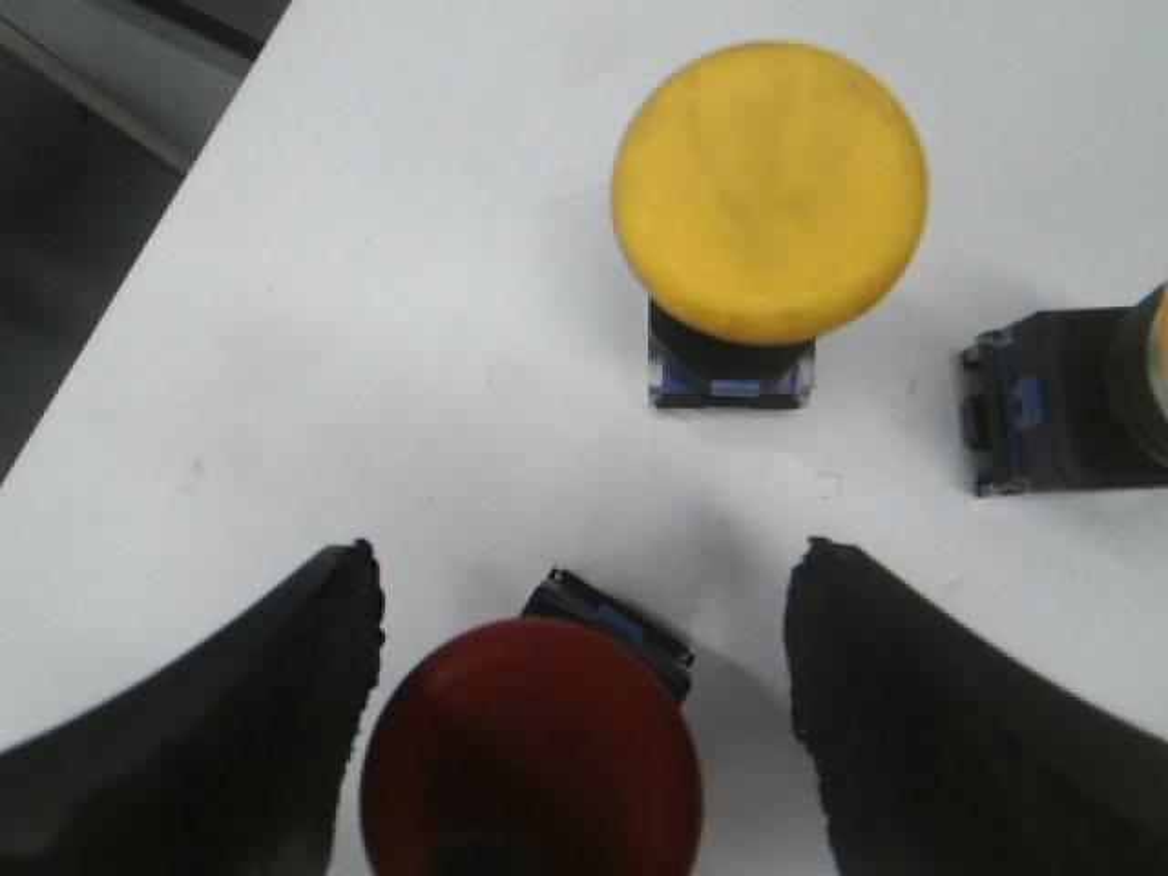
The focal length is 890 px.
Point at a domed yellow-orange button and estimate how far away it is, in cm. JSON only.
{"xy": [772, 177], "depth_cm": 10.7}
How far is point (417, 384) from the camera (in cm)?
18.4
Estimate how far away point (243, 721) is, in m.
0.082
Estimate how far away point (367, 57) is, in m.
0.196
